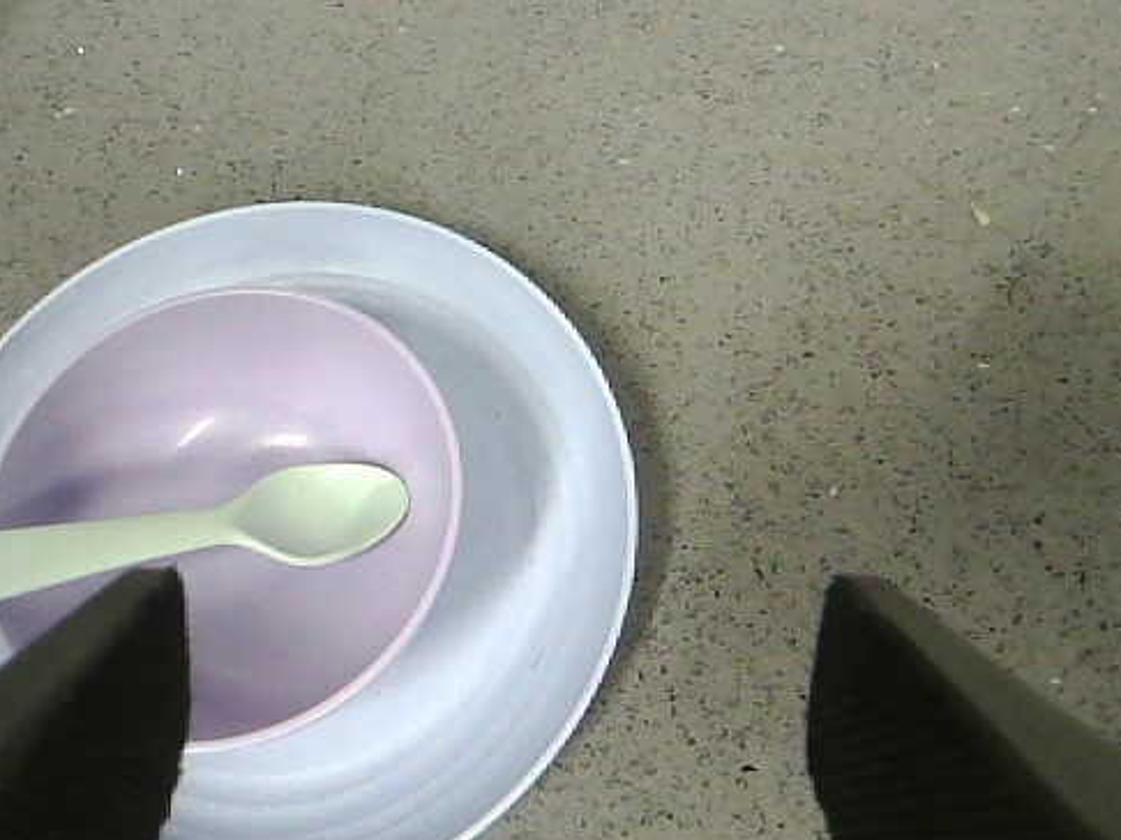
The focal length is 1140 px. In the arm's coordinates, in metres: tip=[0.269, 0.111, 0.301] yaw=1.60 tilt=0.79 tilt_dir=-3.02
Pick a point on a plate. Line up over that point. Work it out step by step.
Plate: at (296, 822)
Where the gripper would land: (563, 795)
Offset right in the image ≈ -0.075 m
Offset up in the image ≈ -0.008 m
Image right, in the arm's axes = (cos(yaw), sin(yaw)) = (cos(1.60), sin(1.60)) = (-0.029, 1.000)
Image up, in the arm's axes = (-sin(yaw), cos(yaw)) = (-1.000, -0.029)
Move = offset right × image right + offset up × image up = -0.075 × (-0.029, 1.000) + (-0.008) × (-1.000, -0.029) = (0.010, -0.075) m
Target = tip + move = (0.269, 0.111) + (0.010, -0.075) = (0.279, 0.036) m
Distance to move = √(0.010² + (-0.075)²) = 0.076 m
Lined up before the move (within 0.02 m)? 0.076 ≥ 0.02, so no
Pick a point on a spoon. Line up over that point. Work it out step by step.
Spoon: at (307, 515)
Where the gripper would land: (563, 795)
Offset right in the image ≈ -0.077 m
Offset up in the image ≈ 0.077 m
Image right, in the arm's axes = (cos(yaw), sin(yaw)) = (cos(1.60), sin(1.60)) = (-0.029, 1.000)
Image up, in the arm's axes = (-sin(yaw), cos(yaw)) = (-1.000, -0.029)
Move = offset right × image right + offset up × image up = -0.077 × (-0.029, 1.000) + 0.077 × (-1.000, -0.029) = (-0.075, -0.079) m
Target = tip + move = (0.269, 0.111) + (-0.075, -0.079) = (0.194, 0.032) m
Distance to move = √((-0.075)² + (-0.079)²) = 0.109 m
Lined up before the move (within 0.02 m)? 0.109 ≥ 0.02, so no
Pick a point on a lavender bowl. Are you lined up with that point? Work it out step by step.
Lavender bowl: at (220, 388)
Where the gripper would land: (563, 795)
Offset right in the image ≈ -0.110 m
Offset up in the image ≈ 0.121 m
Image right, in the arm's axes = (cos(yaw), sin(yaw)) = (cos(1.60), sin(1.60)) = (-0.029, 1.000)
Image up, in the arm's axes = (-sin(yaw), cos(yaw)) = (-1.000, -0.029)
Move = offset right × image right + offset up × image up = -0.110 × (-0.029, 1.000) + 0.121 × (-1.000, -0.029) = (-0.118, -0.114) m
Target = tip + move = (0.269, 0.111) + (-0.118, -0.114) = (0.151, -0.003) m
Distance to move = √((-0.118)² + (-0.114)²) = 0.164 m
Lined up (within 0.02 m)? 0.164 ≥ 0.02, so no
